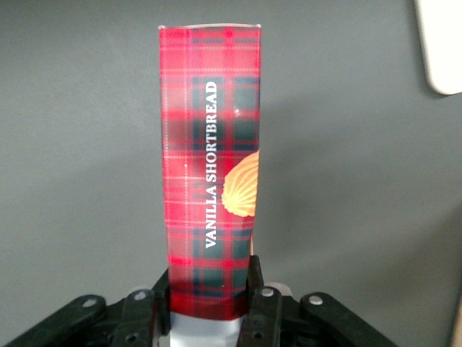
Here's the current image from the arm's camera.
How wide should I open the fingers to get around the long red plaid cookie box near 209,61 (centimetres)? approximately 4 cm
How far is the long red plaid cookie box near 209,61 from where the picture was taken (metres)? approximately 0.11 m
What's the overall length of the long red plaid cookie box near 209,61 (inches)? approximately 5 in
